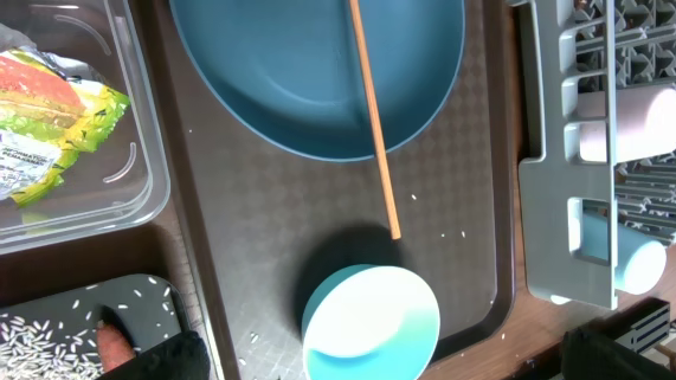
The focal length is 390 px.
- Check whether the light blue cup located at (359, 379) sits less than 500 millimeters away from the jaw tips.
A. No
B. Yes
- B
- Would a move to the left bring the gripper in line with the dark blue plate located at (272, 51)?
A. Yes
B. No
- A
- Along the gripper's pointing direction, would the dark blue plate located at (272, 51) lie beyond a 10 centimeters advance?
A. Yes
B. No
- A
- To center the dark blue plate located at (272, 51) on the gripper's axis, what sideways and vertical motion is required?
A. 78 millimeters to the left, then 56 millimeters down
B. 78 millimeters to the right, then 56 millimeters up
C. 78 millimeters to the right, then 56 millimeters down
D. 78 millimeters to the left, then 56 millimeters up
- D
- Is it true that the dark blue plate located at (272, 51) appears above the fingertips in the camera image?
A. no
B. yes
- B
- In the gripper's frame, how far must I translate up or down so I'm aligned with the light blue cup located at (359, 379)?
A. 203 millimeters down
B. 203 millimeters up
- A
